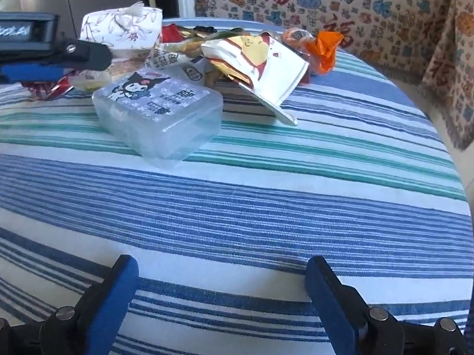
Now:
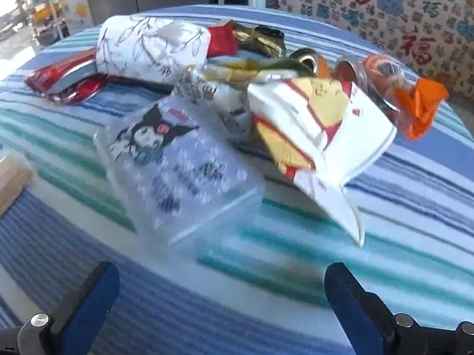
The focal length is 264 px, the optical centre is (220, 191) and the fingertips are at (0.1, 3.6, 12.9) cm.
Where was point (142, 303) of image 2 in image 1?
[148, 193]
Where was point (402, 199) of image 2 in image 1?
[327, 111]
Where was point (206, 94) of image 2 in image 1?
[172, 59]
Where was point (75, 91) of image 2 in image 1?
[57, 84]
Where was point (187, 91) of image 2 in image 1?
[155, 64]
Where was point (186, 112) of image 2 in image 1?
[159, 72]
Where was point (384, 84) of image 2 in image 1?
[297, 45]
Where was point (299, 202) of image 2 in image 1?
[248, 120]
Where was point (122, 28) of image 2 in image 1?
[99, 15]
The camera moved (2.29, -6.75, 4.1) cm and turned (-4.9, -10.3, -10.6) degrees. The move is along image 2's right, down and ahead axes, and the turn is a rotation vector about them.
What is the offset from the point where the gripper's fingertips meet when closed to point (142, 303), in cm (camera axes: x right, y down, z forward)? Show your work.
Match in image 1: (148, 193)
Lens distortion: too large to triangulate
Estimated depth ≈ 10.9 cm
Right of the camera ≈ -3.6 cm
Down from the camera ≈ 5.1 cm
Offset = (right, down, depth) − fingertips = (-3.6, 5.1, 10.9) − (0.1, 3.6, 12.9) = (-3.7, 1.5, -2.0) cm
Between the fingers? maybe
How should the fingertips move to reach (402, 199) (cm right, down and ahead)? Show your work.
Match in image 1: (327, 111)
Lens distortion: too large to triangulate
Estimated depth ≈ 13.5 cm
Right of the camera ≈ 11.3 cm
Down from the camera ≈ 0.5 cm
Offset = (right, down, depth) − fingertips = (11.3, 0.5, 13.5) − (0.1, 3.6, 12.9) = (11.2, -3.1, 0.6) cm
Between the fingers? no
